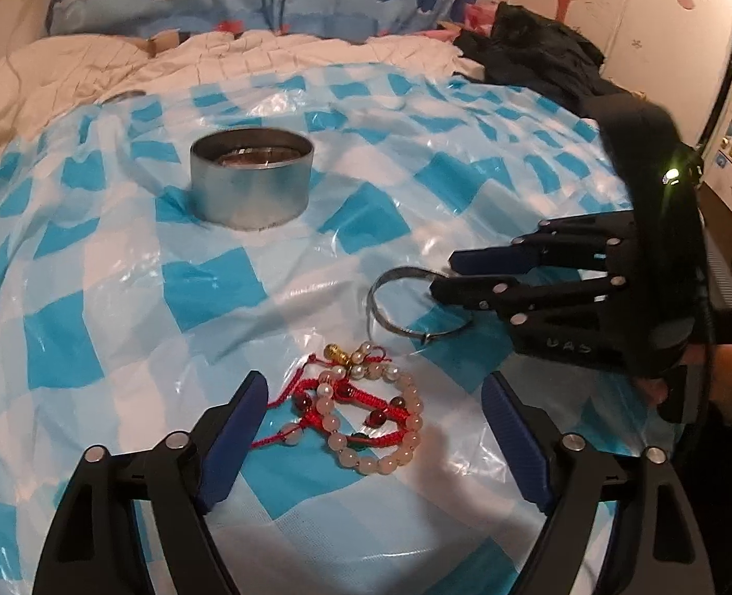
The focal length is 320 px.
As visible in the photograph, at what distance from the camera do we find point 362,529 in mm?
97

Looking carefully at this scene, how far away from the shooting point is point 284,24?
0.697 m

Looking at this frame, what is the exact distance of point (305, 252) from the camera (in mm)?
190

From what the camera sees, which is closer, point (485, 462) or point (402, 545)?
point (402, 545)

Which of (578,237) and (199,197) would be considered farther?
(199,197)

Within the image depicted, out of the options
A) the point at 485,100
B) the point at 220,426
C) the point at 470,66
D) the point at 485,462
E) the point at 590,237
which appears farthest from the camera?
the point at 470,66

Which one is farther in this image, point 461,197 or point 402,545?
point 461,197

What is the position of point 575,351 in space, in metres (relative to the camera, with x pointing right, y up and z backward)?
(0.083, -0.022, -0.106)

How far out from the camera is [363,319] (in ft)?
0.580

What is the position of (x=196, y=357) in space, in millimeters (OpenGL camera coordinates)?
(-84, -30, -142)

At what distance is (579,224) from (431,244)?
0.104 meters

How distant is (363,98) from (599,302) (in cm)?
46.2

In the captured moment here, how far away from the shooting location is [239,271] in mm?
179

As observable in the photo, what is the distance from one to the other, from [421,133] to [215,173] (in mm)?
216

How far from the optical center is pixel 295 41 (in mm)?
682

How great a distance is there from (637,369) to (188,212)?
28.7 cm

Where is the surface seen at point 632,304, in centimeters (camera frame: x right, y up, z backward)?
(10.8, -0.4, -9.7)

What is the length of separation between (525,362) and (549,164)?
1.090 ft

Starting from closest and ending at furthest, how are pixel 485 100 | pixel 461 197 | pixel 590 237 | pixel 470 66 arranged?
pixel 590 237 < pixel 461 197 < pixel 485 100 < pixel 470 66

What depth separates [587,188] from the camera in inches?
13.57

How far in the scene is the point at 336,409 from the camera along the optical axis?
14.4 cm

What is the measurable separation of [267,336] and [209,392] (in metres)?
0.042

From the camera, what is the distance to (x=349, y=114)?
35.6cm
